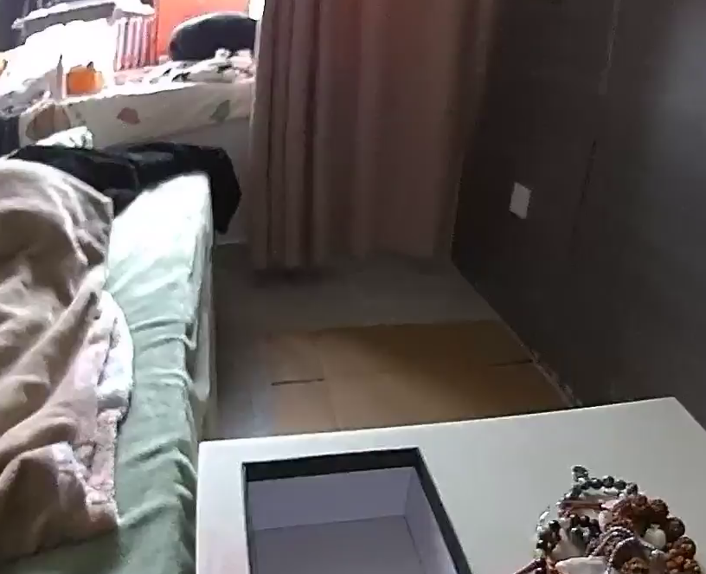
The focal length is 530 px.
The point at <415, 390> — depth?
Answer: 118.8 centimetres
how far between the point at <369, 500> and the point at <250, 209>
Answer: 138.8 centimetres
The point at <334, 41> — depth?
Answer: 144.1 centimetres
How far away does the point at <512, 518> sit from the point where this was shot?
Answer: 31.5 centimetres
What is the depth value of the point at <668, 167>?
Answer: 85.5 centimetres
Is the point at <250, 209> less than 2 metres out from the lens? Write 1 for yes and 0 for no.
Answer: 1
